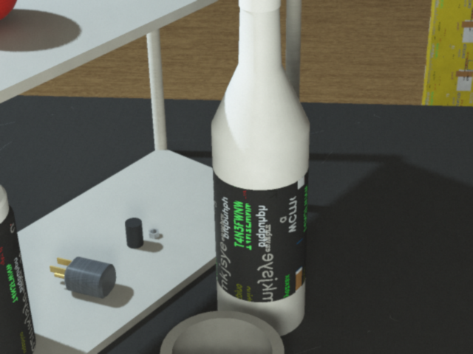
If I drew a straight line from the charger near (86, 276) to the bottle near (261, 179), how long would it be?
(1) 20.2 cm (2) 31.5 cm (3) 13.0 cm (4) 8.4 cm
1
Give me the depth of the charger near (86, 276).
(1) 81.6 cm (2) 123.5 cm
1
Tell me if the cap near (134, 233) is farther away than the bottle near (261, 179).
(1) No (2) Yes
2
Can you tell how far the spot at (167, 190) is from the camera?
(1) 46.3 cm (2) 97.6 cm (3) 205.6 cm
2
